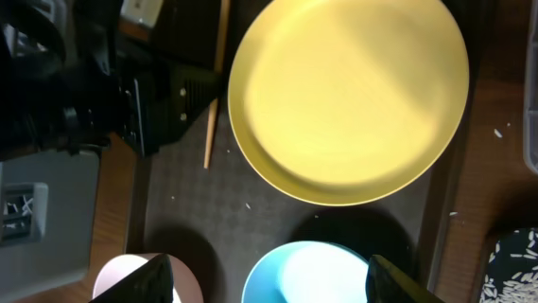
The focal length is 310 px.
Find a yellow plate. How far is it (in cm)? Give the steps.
Position in the image: (349, 80)
Edge pixels: (229, 102), (465, 102)
Apparent size = 465 - 229 = 236 px
Actual size: about 18.4 cm
Depth = focal length * actual size / apparent size = 310 * 18.4 / 236 = 24.2 cm
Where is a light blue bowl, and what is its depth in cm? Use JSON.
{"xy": [304, 298], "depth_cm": 27.0}
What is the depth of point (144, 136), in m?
0.217
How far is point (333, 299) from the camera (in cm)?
26.0
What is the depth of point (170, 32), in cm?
32.2
